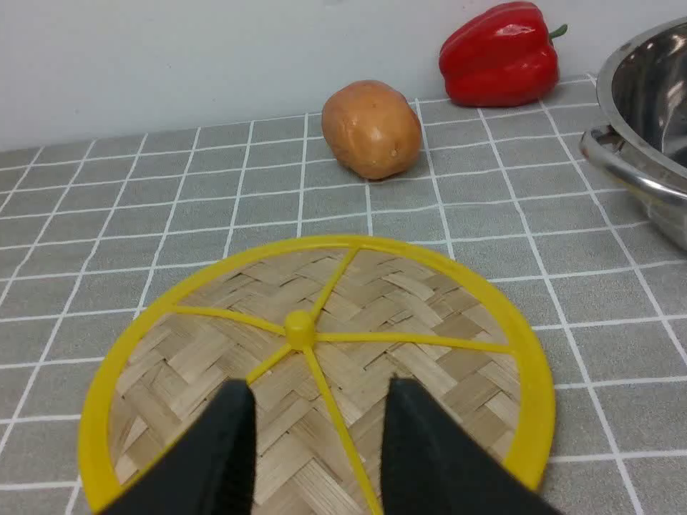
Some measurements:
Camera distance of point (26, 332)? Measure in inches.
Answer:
14.2
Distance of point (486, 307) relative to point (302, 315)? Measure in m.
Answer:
0.091
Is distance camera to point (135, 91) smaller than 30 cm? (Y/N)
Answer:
N.
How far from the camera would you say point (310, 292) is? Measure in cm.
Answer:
35.0
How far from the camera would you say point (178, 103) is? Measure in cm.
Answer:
55.2
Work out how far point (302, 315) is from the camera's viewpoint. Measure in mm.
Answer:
322
